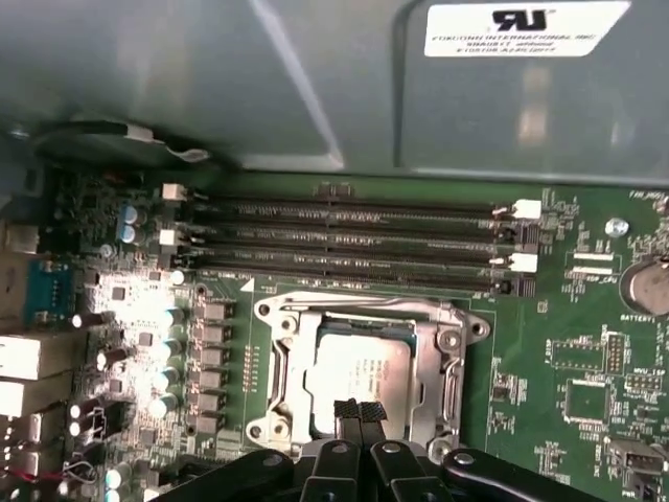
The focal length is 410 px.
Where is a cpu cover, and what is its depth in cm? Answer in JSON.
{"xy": [452, 361], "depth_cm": 17.2}
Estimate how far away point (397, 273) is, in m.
0.180
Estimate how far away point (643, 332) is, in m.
0.166
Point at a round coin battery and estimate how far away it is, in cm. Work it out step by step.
Location: (643, 286)
Endpoints: (643, 259), (643, 313)
Size in pixels = 313 - 259 = 54 px
True size ≈ 2.1 cm
Depth = focal length × true size / size in pixels = 410 × 2.1 / 54 = 15.9 cm
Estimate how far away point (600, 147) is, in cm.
12.9
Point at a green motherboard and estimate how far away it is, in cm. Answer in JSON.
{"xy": [564, 357], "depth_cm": 17.0}
